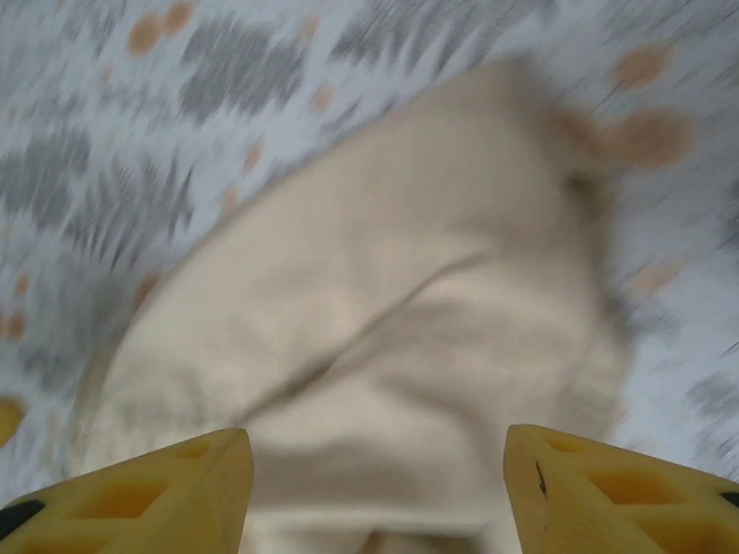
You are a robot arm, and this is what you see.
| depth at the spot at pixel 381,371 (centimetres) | 20.8 |
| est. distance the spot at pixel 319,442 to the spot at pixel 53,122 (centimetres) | 43.0 |
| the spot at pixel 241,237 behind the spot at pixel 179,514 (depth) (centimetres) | 19.8 |
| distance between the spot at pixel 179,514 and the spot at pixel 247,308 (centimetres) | 19.4 |
